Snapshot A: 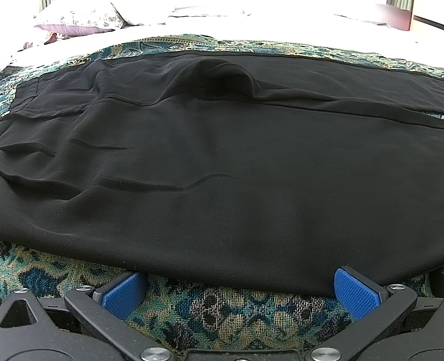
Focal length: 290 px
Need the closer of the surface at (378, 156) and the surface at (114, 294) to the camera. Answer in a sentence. That's the surface at (114, 294).
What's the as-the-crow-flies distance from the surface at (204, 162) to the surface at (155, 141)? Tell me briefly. ~5.8 cm
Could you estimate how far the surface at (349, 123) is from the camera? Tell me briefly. About 28.2 cm from the camera.
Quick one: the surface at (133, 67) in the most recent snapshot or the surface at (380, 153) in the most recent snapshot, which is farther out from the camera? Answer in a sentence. That would be the surface at (133, 67) in the most recent snapshot.
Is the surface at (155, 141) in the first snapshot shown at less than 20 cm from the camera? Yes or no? No.
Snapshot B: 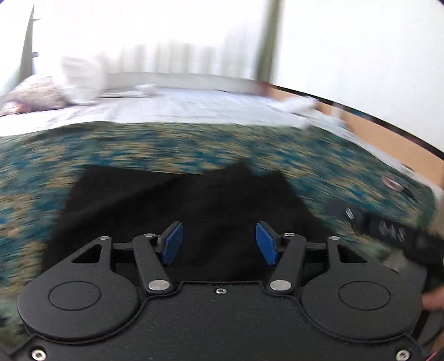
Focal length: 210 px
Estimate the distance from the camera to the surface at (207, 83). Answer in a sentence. Its depth is about 173.5 cm.
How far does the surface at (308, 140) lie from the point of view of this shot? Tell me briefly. 67.8 cm or so.
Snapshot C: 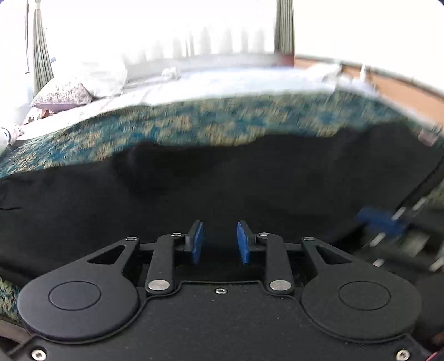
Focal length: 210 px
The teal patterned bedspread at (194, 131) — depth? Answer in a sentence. I'd estimate 42.5 cm.
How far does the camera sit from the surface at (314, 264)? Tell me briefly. Roughly 6.9 cm.
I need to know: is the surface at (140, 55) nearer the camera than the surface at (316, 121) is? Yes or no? No.
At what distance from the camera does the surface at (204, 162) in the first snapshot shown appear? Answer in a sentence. I'd estimate 22.4 cm.
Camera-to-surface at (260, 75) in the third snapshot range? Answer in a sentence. That's 119.6 cm.
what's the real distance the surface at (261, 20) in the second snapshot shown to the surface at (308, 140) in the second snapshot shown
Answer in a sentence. It comes to 160.4 cm.
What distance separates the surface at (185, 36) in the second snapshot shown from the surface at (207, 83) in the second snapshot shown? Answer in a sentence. The distance is about 48.4 cm.
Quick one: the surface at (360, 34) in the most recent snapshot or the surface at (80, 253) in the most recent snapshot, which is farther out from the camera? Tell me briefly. The surface at (360, 34) in the most recent snapshot.
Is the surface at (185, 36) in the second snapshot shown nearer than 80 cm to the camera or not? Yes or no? No.
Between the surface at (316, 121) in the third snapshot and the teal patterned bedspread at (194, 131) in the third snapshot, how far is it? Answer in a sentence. That's roughly 28.8 cm.
